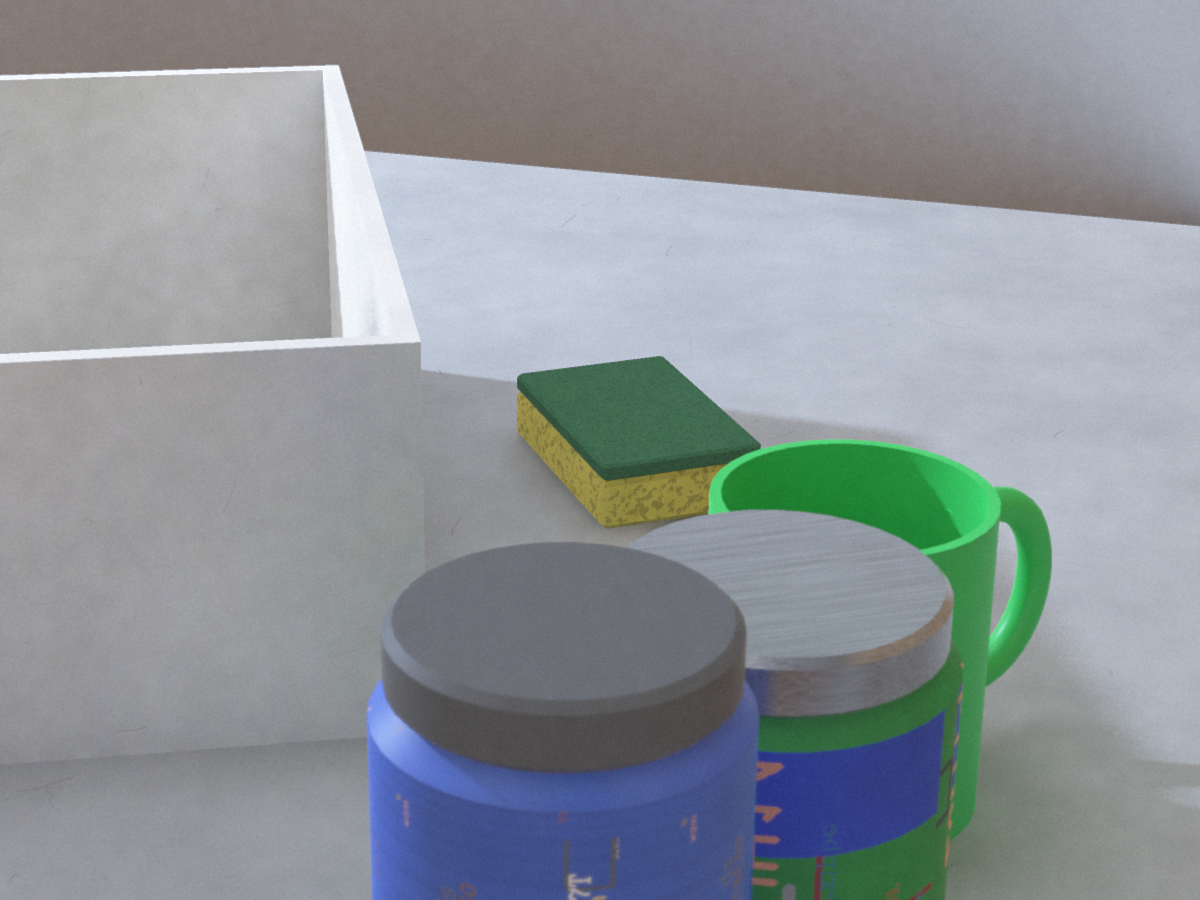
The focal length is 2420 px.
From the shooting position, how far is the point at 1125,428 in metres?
0.914

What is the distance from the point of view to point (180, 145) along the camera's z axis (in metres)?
0.917

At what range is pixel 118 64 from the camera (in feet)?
11.334

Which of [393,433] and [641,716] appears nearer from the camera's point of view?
[641,716]

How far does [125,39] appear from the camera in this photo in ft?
11.300

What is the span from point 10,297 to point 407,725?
0.530m

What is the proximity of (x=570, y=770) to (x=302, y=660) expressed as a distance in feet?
0.855

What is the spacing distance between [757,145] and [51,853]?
325.7 cm

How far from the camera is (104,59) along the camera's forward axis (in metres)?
3.446

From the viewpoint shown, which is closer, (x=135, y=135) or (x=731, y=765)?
(x=731, y=765)

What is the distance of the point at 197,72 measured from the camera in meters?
0.910

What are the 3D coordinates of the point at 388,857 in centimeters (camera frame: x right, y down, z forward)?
(-4.0, 7.7, 45.9)

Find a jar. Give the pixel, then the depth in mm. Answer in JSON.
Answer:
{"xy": [562, 732], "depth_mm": 430}

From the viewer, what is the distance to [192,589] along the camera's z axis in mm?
668

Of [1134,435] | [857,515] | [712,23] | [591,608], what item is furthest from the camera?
[712,23]

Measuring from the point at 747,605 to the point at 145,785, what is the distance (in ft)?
0.700

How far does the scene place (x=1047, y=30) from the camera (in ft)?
12.796

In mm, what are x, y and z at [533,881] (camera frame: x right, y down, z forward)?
(-12, 78, 439)
